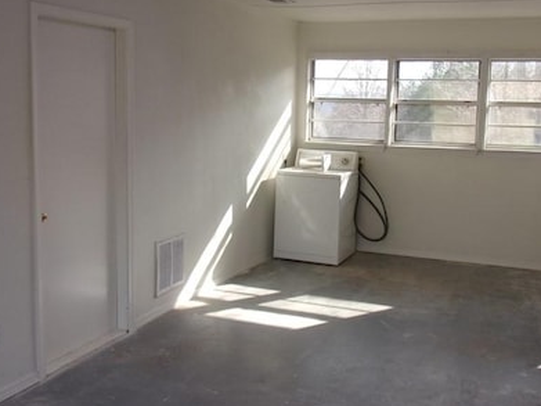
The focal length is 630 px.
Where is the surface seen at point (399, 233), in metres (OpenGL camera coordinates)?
(1.30, -0.31, -6.38)

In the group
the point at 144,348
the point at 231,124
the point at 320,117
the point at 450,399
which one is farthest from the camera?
the point at 320,117

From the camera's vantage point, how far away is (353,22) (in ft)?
20.3

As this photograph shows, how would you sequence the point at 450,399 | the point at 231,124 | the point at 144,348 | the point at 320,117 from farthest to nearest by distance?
1. the point at 320,117
2. the point at 231,124
3. the point at 144,348
4. the point at 450,399

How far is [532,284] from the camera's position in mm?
5385

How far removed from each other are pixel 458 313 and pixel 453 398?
140 cm

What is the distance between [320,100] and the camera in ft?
21.5

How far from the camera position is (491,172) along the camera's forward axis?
234 inches

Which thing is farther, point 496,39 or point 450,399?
point 496,39

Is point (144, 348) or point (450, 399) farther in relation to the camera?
point (144, 348)

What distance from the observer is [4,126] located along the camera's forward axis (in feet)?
10.1

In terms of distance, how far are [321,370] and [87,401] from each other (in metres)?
1.27

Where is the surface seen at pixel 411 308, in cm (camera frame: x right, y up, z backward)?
(106, -78, -474)

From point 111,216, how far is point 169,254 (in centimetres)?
62

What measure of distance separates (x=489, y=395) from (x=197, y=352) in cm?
168

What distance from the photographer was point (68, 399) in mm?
3262

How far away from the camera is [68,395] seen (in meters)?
3.31

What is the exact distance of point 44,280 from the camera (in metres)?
3.56

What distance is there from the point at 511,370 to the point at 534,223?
2.59 meters

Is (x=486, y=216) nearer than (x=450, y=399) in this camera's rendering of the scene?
No

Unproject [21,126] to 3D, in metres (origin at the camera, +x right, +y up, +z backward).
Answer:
(-1.22, 0.38, -3.16)

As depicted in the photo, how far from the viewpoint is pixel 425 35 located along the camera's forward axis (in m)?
5.99

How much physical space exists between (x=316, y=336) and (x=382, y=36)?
3.29 m
